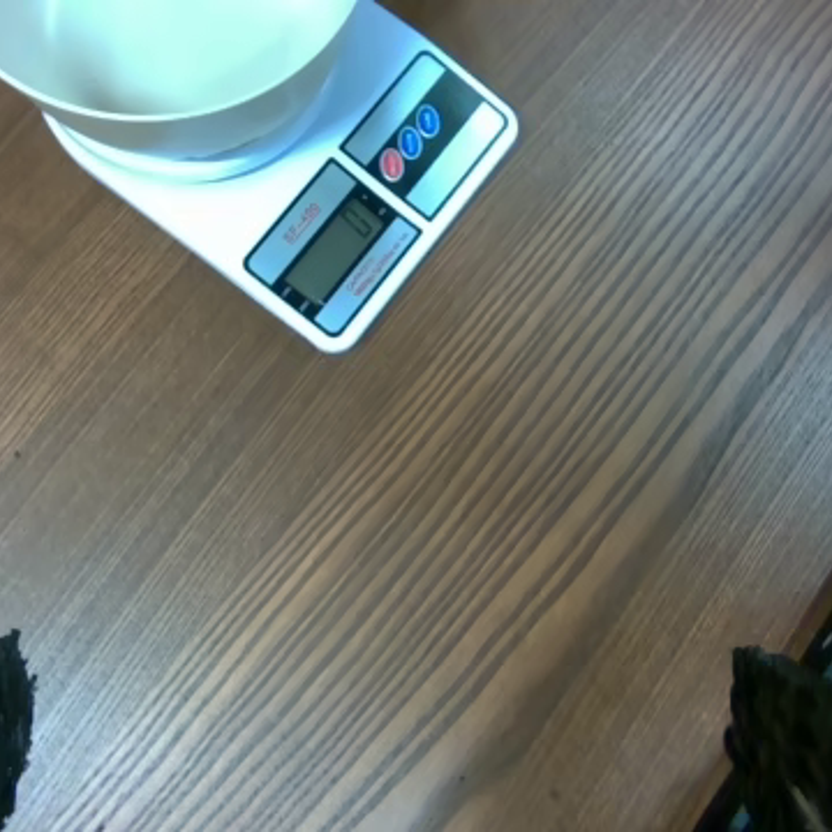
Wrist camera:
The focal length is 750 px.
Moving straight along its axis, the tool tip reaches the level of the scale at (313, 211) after 0.28 m.
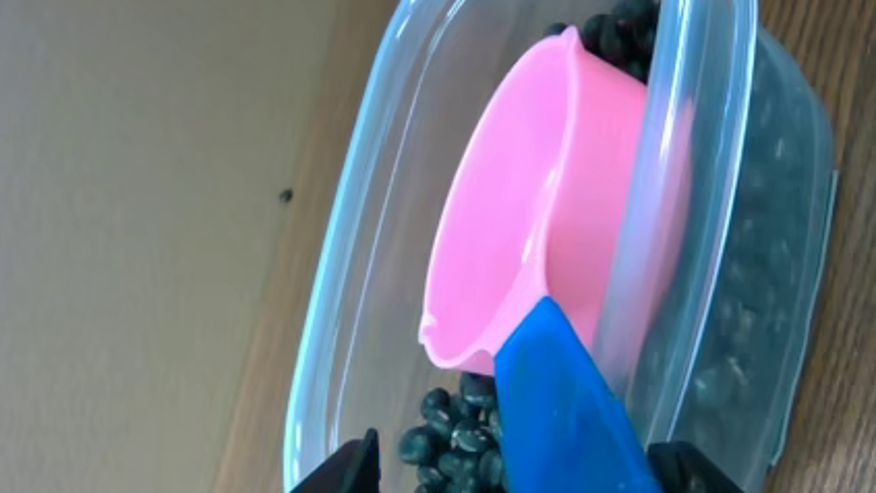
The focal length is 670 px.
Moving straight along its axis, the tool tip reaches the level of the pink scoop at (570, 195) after 0.03 m.
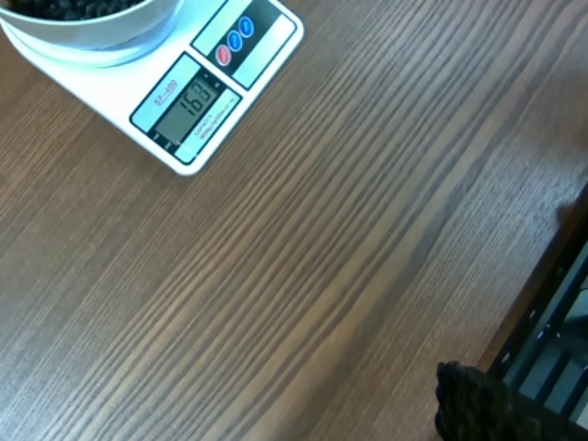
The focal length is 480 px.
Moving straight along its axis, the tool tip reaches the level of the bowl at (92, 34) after 0.23 m.
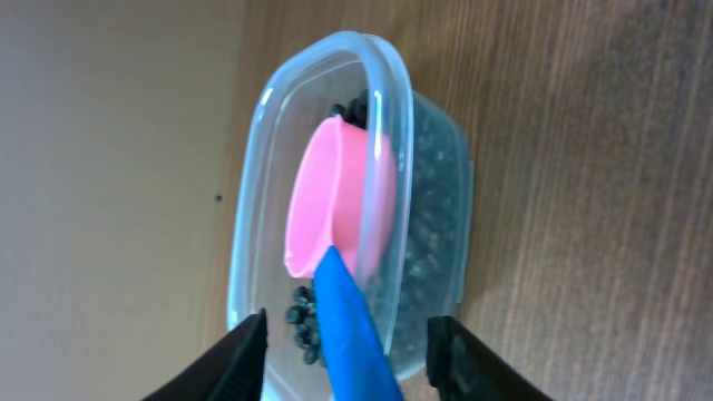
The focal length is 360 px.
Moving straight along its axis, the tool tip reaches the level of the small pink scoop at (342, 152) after 0.06 m.
